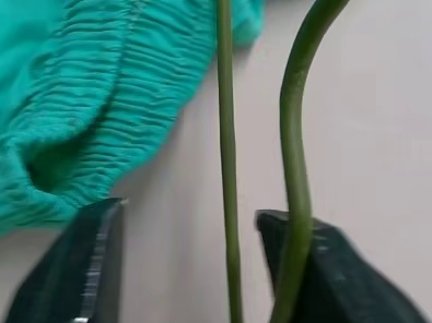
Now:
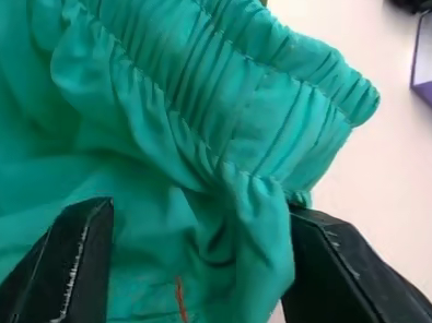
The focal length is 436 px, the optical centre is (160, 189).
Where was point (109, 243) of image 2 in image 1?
on the gripper
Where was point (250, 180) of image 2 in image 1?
out of view
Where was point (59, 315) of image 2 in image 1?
on the gripper
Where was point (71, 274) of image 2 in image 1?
on the gripper
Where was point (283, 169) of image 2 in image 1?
out of view
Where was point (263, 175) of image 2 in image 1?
out of view
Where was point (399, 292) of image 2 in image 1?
on the gripper
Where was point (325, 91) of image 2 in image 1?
out of view
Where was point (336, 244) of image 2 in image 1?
on the gripper
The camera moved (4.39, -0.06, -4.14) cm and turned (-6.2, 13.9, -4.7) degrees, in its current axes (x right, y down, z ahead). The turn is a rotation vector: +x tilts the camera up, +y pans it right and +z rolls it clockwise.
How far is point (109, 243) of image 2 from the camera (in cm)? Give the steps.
In image 1: it moves with the camera, so can't triangulate
Estimated depth ≈ 9.0 cm
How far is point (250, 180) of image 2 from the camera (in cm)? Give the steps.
In image 1: out of view, so can't triangulate
Estimated depth ≈ 8.3 cm
